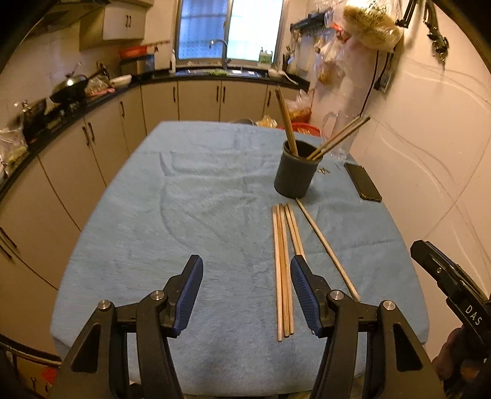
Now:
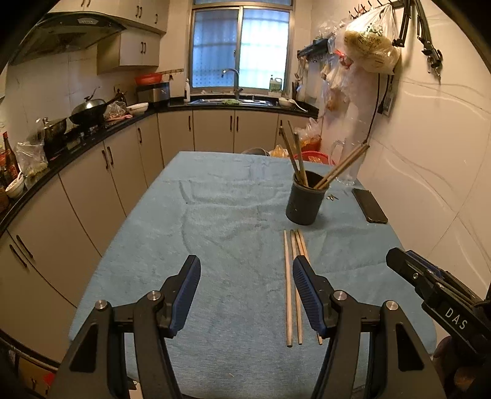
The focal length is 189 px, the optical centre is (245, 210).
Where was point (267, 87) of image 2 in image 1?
[256, 58]
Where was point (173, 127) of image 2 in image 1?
[157, 99]
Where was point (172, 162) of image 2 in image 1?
[152, 132]
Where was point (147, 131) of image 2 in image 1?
[130, 104]
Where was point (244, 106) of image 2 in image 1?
[231, 77]
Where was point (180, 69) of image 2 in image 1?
[166, 40]
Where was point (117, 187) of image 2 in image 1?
[99, 164]
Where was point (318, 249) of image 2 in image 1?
[309, 226]
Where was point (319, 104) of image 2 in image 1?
[311, 77]
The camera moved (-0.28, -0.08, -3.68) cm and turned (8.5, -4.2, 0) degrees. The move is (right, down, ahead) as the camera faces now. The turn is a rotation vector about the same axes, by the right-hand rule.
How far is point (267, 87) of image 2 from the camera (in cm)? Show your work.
In image 1: (256, 58)
Lens distortion: too large to triangulate
Estimated depth ≈ 177.3 cm
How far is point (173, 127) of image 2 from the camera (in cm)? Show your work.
In image 1: (157, 99)
Lens distortion: too large to triangulate
Estimated depth ≈ 148.6 cm
